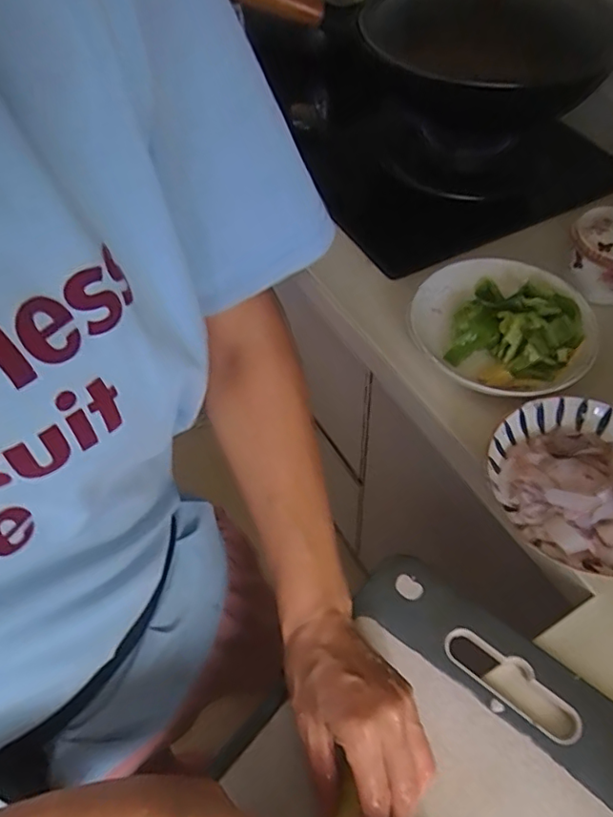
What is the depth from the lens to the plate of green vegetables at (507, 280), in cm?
60.2
